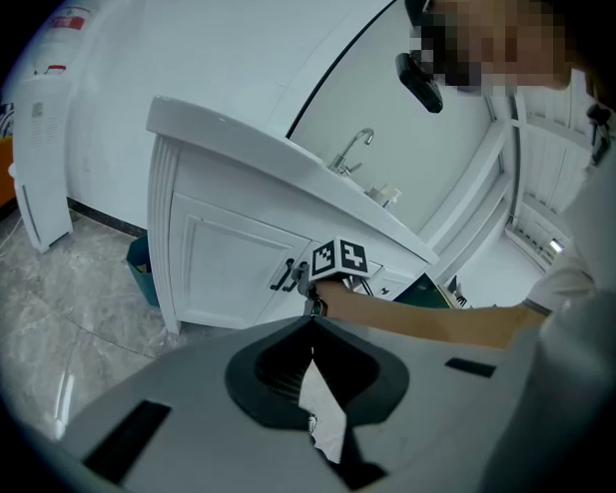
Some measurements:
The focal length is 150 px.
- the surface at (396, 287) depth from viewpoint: 24 inches
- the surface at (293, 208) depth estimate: 11 inches
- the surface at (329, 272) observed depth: 9 inches
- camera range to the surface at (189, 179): 8 inches
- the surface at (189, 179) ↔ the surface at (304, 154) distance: 7 inches
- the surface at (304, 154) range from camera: 8 inches
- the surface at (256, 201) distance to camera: 10 inches
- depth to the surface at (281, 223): 11 inches
